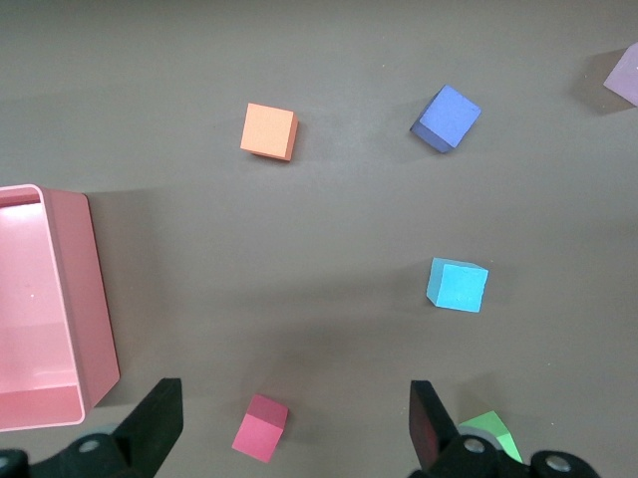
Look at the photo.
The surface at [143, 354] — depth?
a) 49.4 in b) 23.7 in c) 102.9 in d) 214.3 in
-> b) 23.7 in
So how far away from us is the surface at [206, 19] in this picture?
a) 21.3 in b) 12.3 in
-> a) 21.3 in
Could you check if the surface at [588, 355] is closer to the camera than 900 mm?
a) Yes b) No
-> a) Yes
